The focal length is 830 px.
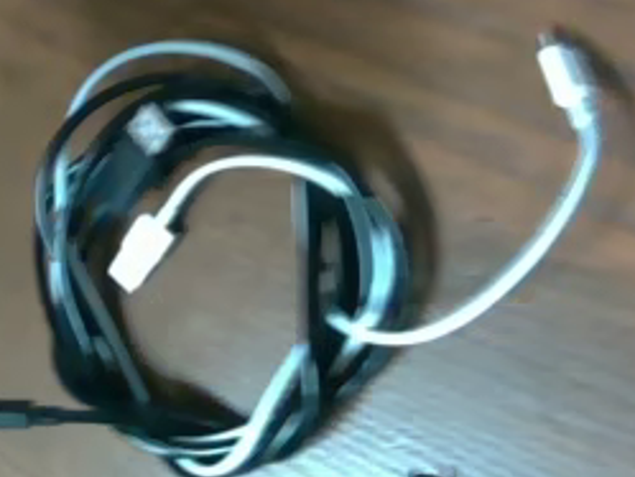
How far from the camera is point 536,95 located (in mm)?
238

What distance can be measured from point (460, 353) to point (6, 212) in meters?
0.182

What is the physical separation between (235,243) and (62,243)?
0.061 meters

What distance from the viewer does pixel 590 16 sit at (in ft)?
0.767

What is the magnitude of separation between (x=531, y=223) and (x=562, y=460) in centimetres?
6.3

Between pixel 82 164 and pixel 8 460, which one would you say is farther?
pixel 8 460

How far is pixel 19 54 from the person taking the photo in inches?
12.41

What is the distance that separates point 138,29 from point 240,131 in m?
0.065

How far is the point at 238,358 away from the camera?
26.8cm

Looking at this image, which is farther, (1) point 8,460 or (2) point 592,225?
(1) point 8,460

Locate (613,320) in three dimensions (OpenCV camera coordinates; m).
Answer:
(0.073, 0.021, 0.226)

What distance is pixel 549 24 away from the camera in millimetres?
238

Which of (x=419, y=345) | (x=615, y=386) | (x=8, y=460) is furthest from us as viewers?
(x=8, y=460)

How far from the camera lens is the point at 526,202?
0.777 feet

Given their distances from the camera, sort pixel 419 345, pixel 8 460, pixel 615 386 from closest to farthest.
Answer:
1. pixel 615 386
2. pixel 419 345
3. pixel 8 460

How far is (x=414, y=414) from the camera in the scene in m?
0.244

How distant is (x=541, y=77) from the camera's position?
0.779 ft

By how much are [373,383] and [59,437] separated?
0.124 meters

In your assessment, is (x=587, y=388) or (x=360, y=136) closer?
(x=587, y=388)

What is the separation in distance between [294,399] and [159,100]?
10.5cm

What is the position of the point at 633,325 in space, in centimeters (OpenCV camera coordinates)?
(7.7, 2.2, 22.4)

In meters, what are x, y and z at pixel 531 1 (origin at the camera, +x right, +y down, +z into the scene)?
(0.056, -0.064, 0.240)

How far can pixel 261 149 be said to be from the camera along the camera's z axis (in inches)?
10.08
